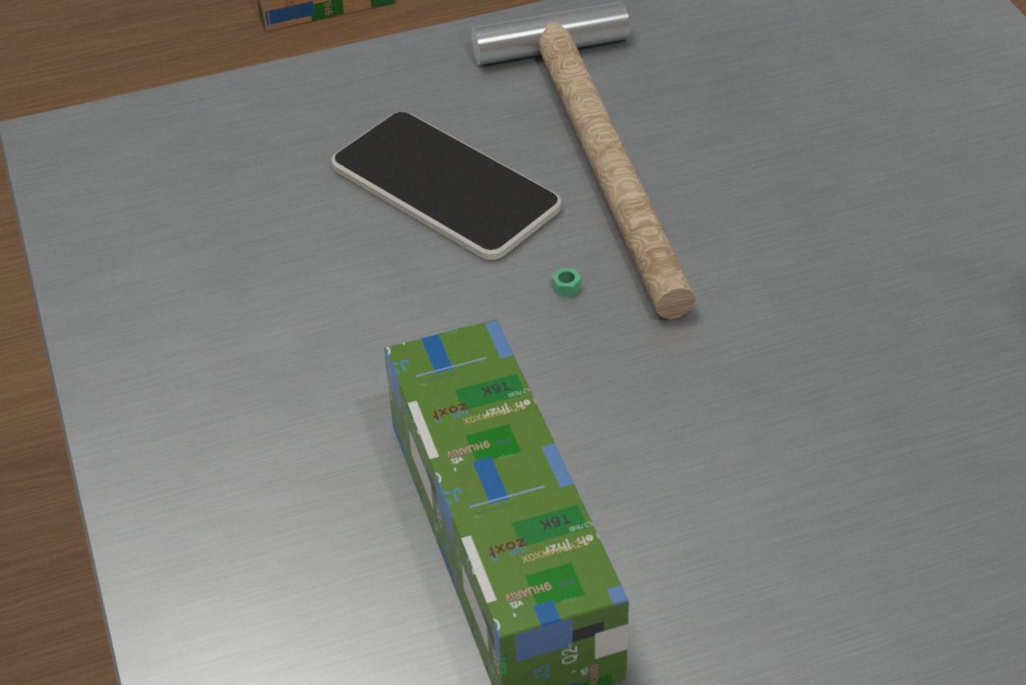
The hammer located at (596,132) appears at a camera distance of 1.157 m.
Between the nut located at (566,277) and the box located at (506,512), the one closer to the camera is the box.
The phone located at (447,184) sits 1.149 m from the camera.
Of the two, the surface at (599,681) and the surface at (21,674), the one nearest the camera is the surface at (599,681).
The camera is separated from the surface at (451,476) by 0.897 m.
